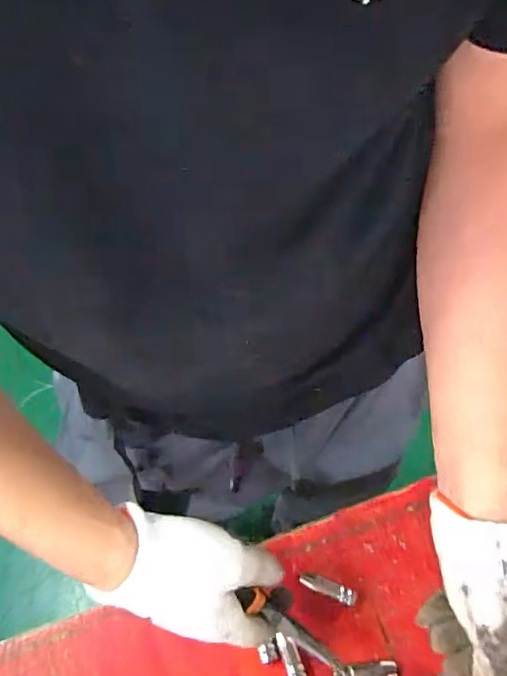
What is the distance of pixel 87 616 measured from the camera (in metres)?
0.485

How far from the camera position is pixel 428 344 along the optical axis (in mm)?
370

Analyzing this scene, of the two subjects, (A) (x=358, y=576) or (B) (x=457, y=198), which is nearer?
(B) (x=457, y=198)

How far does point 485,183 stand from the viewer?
319 millimetres

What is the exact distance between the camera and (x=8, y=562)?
4.125 ft

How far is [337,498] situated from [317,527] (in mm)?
36

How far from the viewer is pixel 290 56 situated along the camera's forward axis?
13.01 inches

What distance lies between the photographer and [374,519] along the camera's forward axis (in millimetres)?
514

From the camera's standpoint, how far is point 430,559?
48.7 cm

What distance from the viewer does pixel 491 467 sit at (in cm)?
32.7

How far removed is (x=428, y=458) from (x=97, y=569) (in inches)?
13.31

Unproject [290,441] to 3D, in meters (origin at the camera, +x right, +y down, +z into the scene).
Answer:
(0.031, 0.088, 0.450)

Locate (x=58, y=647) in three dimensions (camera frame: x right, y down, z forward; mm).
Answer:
(-177, 283, 479)

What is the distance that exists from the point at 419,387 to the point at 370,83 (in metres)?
0.266

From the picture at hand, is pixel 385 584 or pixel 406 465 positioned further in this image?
pixel 406 465

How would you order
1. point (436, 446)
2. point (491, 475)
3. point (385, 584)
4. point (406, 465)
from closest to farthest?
point (491, 475) → point (436, 446) → point (385, 584) → point (406, 465)

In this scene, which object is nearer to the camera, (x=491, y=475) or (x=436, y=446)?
(x=491, y=475)

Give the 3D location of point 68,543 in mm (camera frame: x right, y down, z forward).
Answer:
(-112, 126, 326)

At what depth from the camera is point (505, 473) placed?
32.3 cm

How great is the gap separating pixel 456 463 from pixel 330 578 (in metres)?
0.212

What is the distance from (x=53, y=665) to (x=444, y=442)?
0.399m

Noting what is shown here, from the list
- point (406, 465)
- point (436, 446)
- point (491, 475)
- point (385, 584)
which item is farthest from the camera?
point (406, 465)

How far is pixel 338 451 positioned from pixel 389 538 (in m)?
0.097
